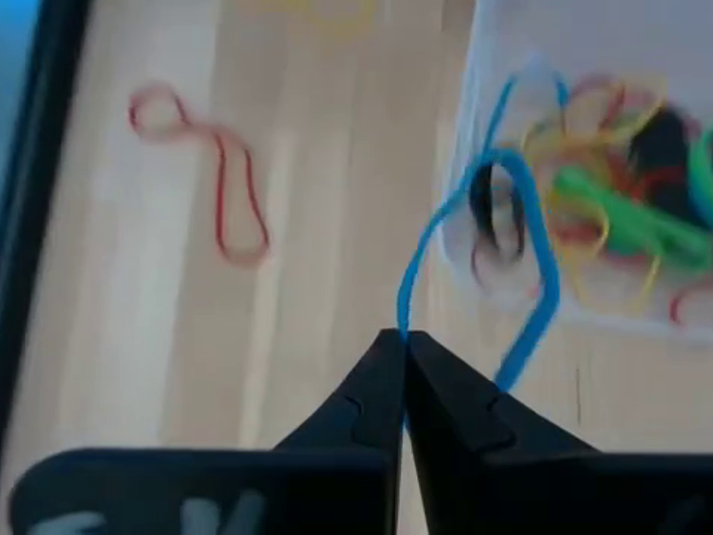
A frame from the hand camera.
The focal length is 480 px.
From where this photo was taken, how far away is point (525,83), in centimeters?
It's 25.0 centimeters away.
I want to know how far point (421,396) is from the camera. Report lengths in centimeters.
8.6 centimeters, roughly.
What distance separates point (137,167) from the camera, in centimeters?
Point (137,167) sits about 29.6 centimeters away.
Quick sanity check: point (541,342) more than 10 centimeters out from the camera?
Yes
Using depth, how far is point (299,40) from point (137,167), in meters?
I get 0.125 meters.
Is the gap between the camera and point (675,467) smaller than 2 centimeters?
No
